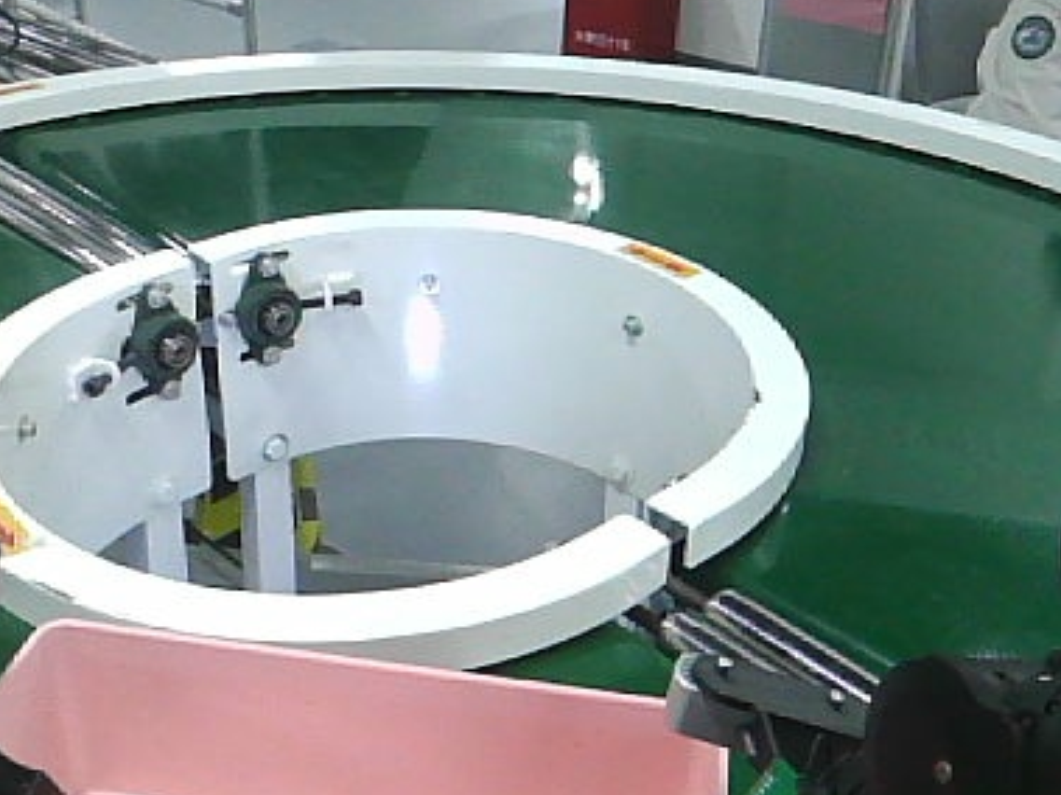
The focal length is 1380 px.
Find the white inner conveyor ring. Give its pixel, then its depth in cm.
(359, 435), 135.0 cm
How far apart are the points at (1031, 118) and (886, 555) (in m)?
1.260
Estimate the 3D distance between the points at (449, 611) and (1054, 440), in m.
0.517
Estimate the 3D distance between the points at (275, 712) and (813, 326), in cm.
66.2
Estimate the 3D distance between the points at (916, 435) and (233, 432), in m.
0.605
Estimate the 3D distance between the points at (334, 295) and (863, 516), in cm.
54.4
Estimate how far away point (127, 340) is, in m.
1.142
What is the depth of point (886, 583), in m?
0.861
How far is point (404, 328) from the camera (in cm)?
130.5
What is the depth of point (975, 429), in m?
1.022
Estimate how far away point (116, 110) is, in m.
1.668
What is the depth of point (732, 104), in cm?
165.4
